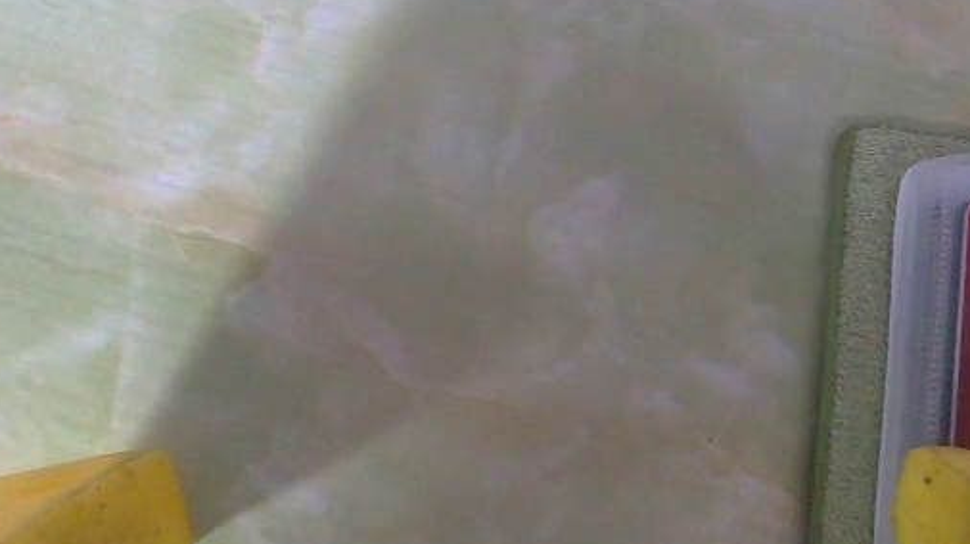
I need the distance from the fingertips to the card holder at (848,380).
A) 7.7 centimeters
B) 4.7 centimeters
B

